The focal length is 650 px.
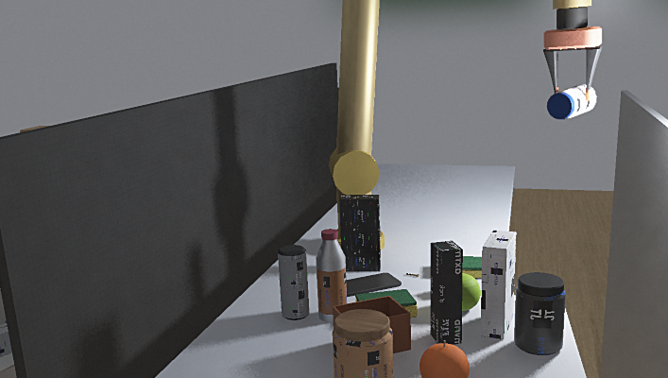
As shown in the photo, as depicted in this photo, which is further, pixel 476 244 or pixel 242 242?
pixel 242 242

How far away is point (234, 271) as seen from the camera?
168.7 cm

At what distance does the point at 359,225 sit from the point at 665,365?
73.9 centimetres

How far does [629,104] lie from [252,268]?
4.236 feet

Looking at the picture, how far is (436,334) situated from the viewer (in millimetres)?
1105

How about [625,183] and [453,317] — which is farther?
[625,183]

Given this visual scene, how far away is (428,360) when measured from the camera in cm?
94.4

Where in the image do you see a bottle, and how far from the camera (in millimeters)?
(330, 275), 1182 millimeters

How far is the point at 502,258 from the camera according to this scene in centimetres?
108.1

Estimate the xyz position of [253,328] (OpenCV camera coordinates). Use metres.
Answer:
(-0.148, 0.256, 1.191)

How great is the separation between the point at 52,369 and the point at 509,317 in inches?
30.51

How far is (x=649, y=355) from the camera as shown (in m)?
1.618

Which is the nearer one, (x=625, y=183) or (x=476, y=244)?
(x=476, y=244)

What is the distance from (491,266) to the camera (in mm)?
1091

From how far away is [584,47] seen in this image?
1.516 m

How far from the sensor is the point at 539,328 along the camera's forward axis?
104.0 cm

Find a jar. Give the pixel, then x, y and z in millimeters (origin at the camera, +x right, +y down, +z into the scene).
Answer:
(363, 354), at (41, 235, 920)

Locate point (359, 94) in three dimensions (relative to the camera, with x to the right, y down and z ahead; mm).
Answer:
(57, -212, 1481)

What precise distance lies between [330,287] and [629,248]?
119.5 cm

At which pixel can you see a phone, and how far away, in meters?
(371, 283), 1.357 meters
